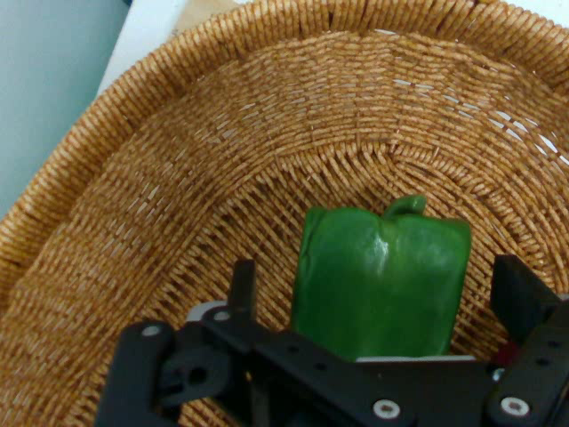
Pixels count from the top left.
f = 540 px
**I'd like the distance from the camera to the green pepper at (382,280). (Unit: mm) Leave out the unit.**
184

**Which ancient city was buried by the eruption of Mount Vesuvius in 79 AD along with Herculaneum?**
Pompeii

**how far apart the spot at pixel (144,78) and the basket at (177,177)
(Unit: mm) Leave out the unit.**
57

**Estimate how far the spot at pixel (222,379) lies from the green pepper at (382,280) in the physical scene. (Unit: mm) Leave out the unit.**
77

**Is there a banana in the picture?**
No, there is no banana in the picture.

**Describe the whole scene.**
A shiny green bell pepper sits inside a round, brown woven basket. A black gripper reaches in from the bottom of the view, with a finger on either side of the pepper. Pale surfaces show beyond the basket's rim at the top.

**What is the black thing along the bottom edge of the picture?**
A robot gripper

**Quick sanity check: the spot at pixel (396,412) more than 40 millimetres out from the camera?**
Yes

